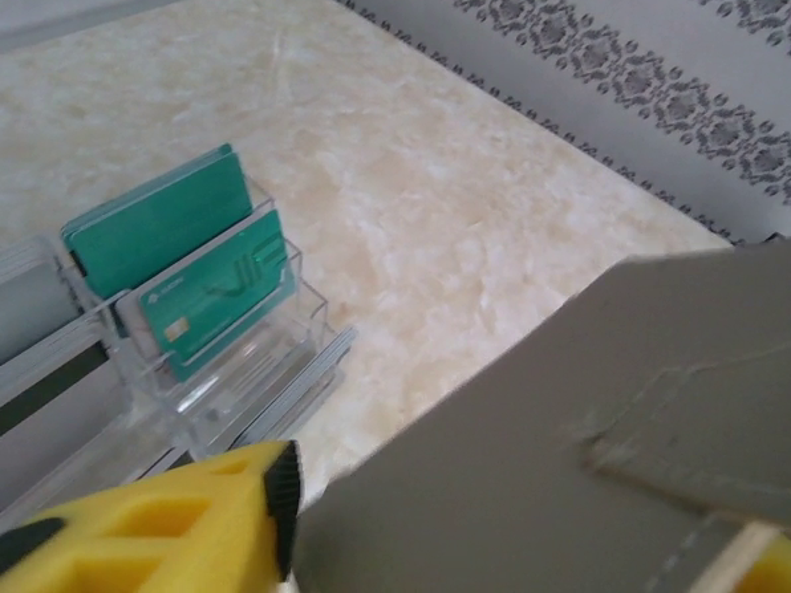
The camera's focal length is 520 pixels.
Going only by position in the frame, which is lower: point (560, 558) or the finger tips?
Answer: In the frame, point (560, 558) appears lower than the finger tips.
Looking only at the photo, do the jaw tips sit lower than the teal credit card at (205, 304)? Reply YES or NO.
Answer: YES.
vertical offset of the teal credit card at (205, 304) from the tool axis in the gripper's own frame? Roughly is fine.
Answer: Move the gripper 2 inches down.
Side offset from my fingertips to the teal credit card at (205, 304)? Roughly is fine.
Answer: About 4 inches to the left.
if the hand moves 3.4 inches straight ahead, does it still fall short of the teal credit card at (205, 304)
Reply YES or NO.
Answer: YES
